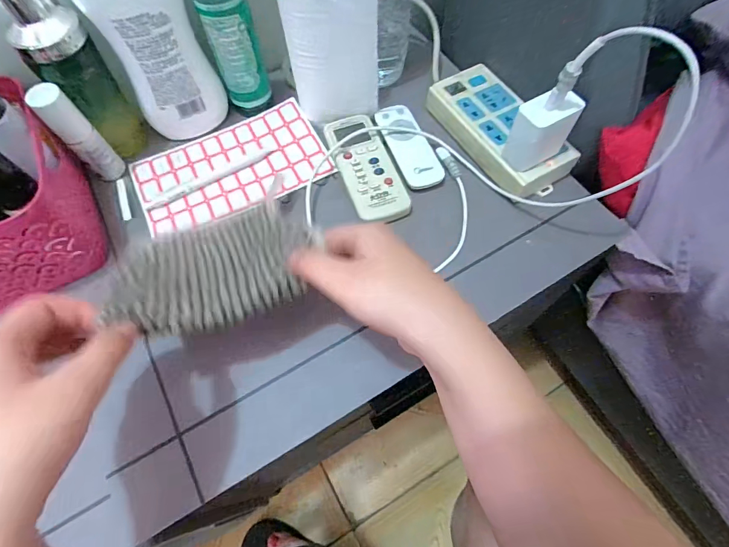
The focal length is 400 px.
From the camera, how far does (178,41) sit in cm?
36.3

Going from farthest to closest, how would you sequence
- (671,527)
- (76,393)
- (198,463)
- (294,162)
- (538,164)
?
(671,527)
(294,162)
(538,164)
(198,463)
(76,393)

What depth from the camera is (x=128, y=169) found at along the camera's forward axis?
1.409 feet

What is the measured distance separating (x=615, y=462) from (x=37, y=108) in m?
0.97

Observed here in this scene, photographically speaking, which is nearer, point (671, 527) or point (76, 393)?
point (76, 393)

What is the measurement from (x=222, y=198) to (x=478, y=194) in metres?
0.27

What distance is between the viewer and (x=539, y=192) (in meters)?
0.40

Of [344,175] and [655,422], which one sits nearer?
[344,175]

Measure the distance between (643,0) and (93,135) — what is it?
1.850 ft

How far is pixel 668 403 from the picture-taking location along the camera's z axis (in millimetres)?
477

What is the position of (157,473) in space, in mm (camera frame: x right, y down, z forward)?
(-158, 152, 302)

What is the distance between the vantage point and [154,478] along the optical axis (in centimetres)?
30.0

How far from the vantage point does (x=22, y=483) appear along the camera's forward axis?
17.0 cm

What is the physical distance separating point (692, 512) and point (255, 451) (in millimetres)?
635

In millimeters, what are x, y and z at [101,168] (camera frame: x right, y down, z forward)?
(-267, -107, 402)

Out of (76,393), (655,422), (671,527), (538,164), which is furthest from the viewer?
(671,527)

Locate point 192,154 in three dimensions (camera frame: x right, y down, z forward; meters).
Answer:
(-0.189, -0.131, 0.436)

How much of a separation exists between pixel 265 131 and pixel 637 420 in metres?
0.61

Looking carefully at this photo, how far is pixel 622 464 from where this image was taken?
722 millimetres

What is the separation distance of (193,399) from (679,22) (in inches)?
22.45

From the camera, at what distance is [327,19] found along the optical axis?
14.29 inches

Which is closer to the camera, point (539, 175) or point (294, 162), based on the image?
point (539, 175)

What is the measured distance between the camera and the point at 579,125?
0.40m
